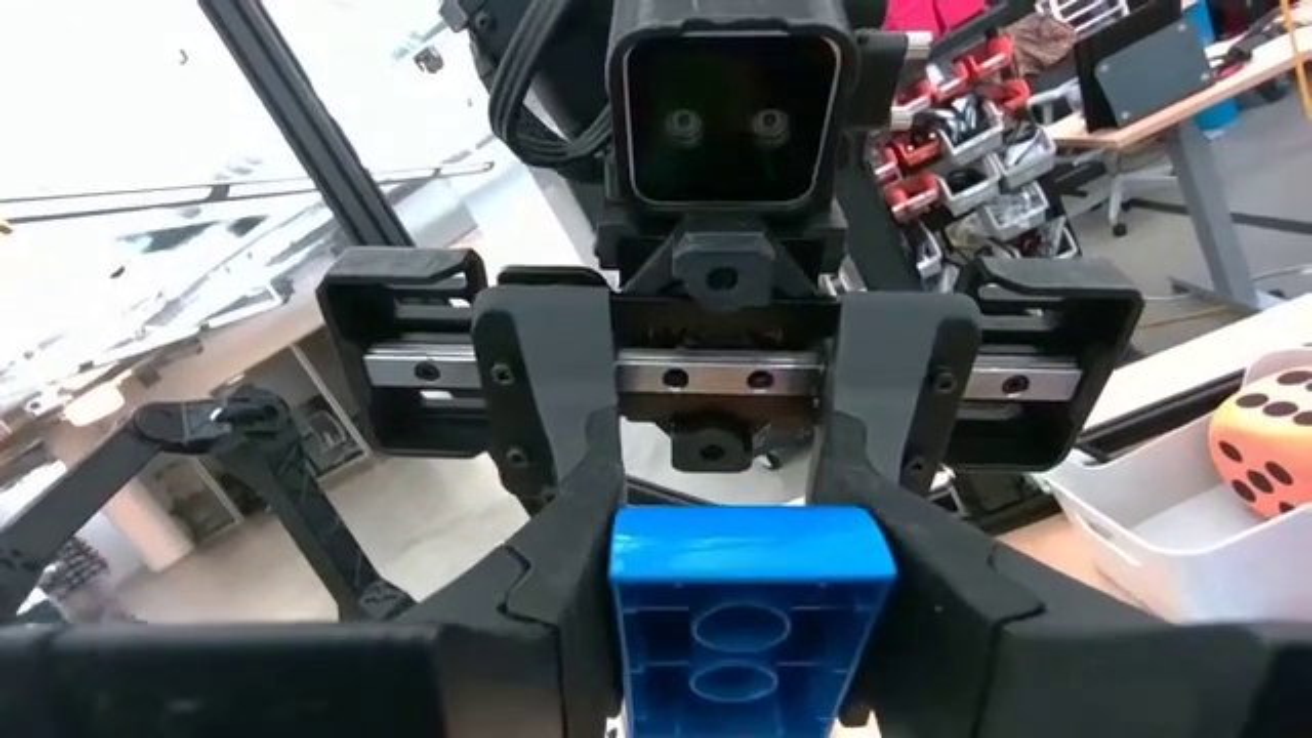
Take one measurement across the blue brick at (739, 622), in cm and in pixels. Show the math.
Real span ≈ 3.0 cm
Edge pixels: (620, 622), (874, 622)
Span in the image = 874 - 620 = 254 px
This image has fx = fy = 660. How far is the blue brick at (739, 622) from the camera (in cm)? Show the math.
Depth = focal length · real span / span in the image = 660 · 3.0 / 254 = 7.8 cm
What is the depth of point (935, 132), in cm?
192.4
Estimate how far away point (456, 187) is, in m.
4.638
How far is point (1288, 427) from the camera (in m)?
0.389
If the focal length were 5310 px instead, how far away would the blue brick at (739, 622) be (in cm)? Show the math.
Depth = focal length · real span / span in the image = 5310 · 3.0 / 254 = 62.7 cm
